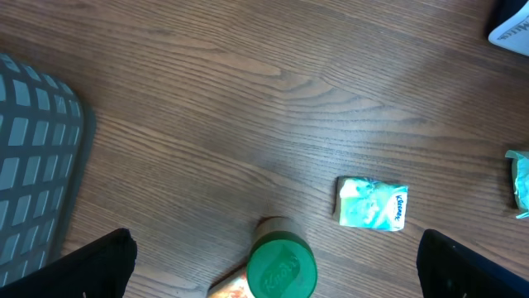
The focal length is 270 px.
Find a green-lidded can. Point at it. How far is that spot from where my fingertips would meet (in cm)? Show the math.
Where the fingertips would meet: at (262, 244), depth ≈ 9.5 cm
Green-lidded can: at (282, 270), depth ≈ 23.9 cm
Forward = object depth − fingertip depth = 23.9 − 9.5 = 14.4 cm
Right of the fingertips ≈ 1.6 cm
Down from the fingertips ≈ 7.4 cm
Distance = √(forward² + right² + down²) = √(14.4² + 1.6² + 7.4²) = 16.3 cm
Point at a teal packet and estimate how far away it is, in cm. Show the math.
Position in the image: (372, 201)
Opposite edges: (336, 199), (405, 207)
Size in the image = √((405 − 336)² + (207 − 199)²) = 69 px
Physical size ≈ 7.5 cm
Depth = focal length × physical size / size in the image = 270 × 7.5 / 69 = 29.3 cm
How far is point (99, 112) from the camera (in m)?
0.33
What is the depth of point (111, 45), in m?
0.33
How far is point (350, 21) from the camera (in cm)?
32.5
